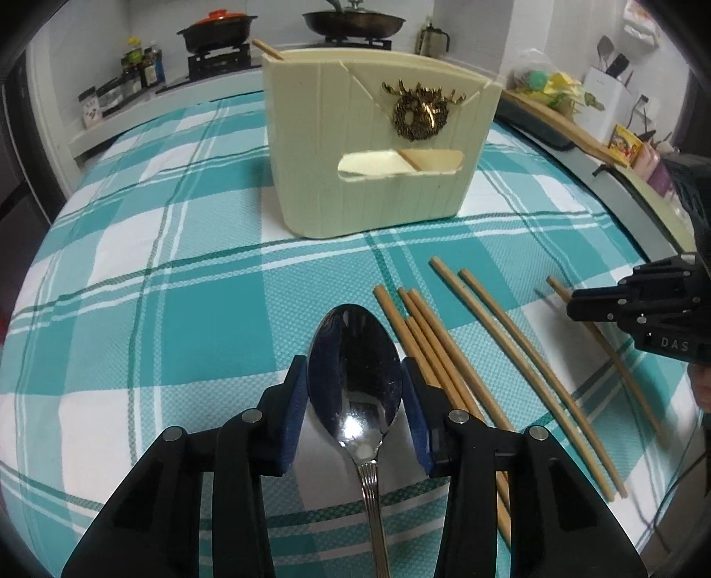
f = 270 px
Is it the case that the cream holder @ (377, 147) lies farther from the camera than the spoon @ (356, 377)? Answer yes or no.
yes

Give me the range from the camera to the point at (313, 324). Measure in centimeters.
15.4

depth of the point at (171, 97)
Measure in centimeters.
37.9

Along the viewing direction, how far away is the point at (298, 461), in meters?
0.110

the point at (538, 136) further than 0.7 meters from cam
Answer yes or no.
no

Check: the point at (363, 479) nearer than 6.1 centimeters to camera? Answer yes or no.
no

